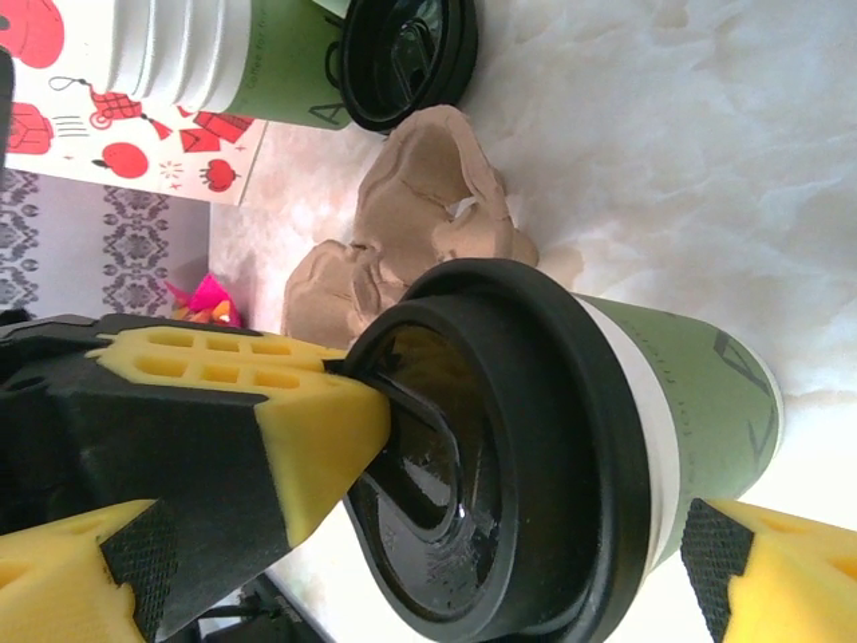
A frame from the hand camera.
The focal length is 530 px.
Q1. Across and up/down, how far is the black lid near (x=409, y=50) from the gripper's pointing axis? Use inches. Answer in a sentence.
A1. The gripper should go 0.4 inches to the left and 3.3 inches up.

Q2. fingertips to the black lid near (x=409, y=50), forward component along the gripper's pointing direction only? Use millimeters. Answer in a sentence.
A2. Counting only the direction the gripper points, the black lid near (x=409, y=50) is ahead of the jaw tips by 257 millimeters.

